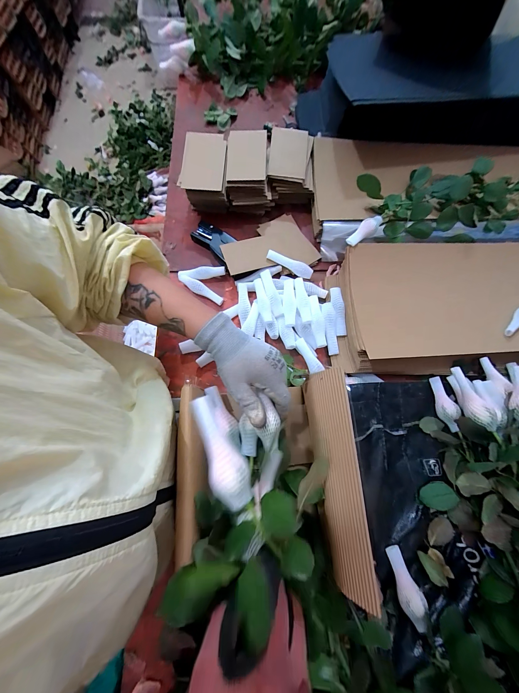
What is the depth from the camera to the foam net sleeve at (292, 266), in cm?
50.4
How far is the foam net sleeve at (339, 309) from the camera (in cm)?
47.9
